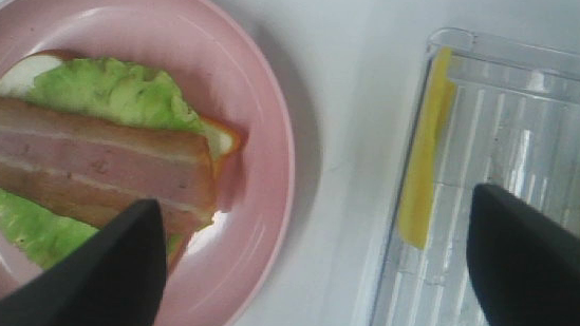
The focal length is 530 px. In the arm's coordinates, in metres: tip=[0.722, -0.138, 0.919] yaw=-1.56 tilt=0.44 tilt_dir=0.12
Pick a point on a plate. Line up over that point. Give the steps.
Plate: at (129, 16)
Going straight down, the gripper lands at: (315, 173)
Offset right in the image ≈ -0.101 m
Offset up in the image ≈ 0.086 m
Image right, in the arm's axes = (cos(yaw), sin(yaw)) = (cos(-1.56), sin(-1.56)) = (0.011, -1.000)
Image up, in the arm's axes = (-sin(yaw), cos(yaw)) = (1.000, 0.011)
Move = offset right × image right + offset up × image up = -0.101 × (0.011, -1.000) + 0.086 × (1.000, 0.011) = (0.085, 0.102) m
Target = tip + move = (0.722, -0.138) + (0.085, 0.102) = (0.807, -0.036) m
Length of the move = √(0.085² + 0.102²) = 0.133 m
Lined up before the move (within 0.02 m)? 0.133 ≥ 0.02, so no
